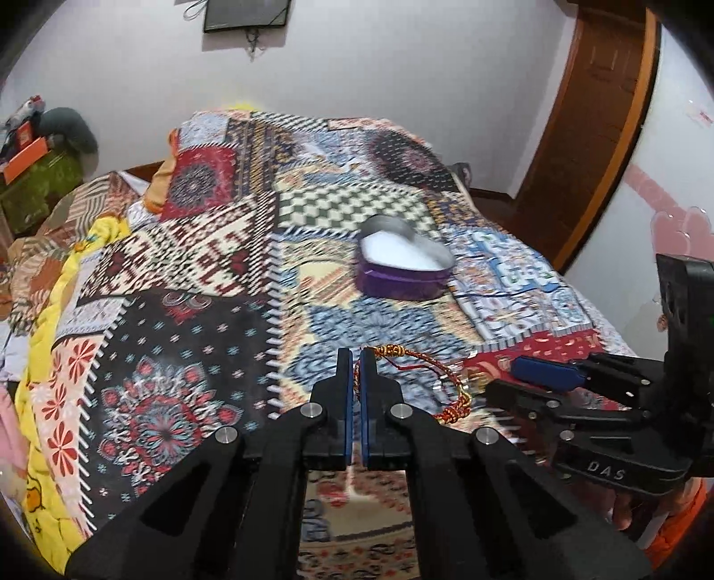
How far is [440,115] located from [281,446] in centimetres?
181.9

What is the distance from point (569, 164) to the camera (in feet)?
4.46

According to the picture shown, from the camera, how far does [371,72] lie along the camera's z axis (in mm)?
1125

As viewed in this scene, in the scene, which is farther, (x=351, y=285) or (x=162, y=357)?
(x=351, y=285)

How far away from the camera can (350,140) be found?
2.343ft

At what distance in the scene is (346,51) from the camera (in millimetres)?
1007

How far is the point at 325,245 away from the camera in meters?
0.27

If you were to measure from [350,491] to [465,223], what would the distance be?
1.266 feet

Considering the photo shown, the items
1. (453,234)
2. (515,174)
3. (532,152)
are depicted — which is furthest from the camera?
(515,174)

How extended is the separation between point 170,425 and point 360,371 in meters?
0.13

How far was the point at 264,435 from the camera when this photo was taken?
0.07 metres

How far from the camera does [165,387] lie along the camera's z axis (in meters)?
0.14

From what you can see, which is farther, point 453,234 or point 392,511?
point 453,234

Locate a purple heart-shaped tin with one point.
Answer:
(404,264)

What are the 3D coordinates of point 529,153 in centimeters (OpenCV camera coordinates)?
(137.1, -106.8, 168.1)

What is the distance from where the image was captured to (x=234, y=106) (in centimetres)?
106.9

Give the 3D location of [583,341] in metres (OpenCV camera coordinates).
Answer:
(0.272, 0.064, 0.242)

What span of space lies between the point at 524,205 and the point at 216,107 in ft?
7.32

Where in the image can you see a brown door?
(589, 116)
